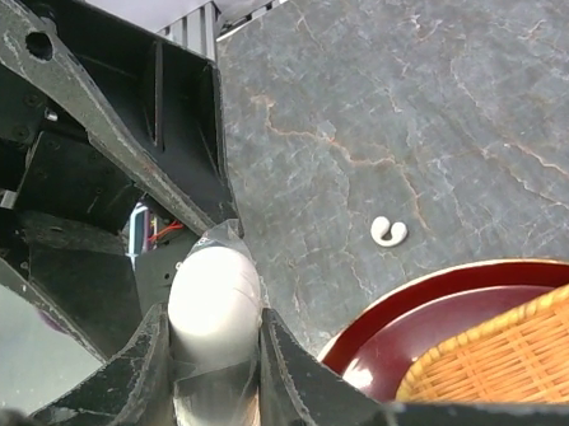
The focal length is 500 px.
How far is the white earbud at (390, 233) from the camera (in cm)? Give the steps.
Physical span ≈ 2.8 cm
Edges: (370, 227), (404, 238)
Span in pixels = √((404 − 370)² + (238 − 227)²) = 36 px
Distance from the camera = focal length × physical span ÷ span in pixels = 500 × 2.8 ÷ 36 = 38.9 cm
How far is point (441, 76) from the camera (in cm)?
44.5
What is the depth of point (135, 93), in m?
0.170
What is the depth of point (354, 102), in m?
0.486
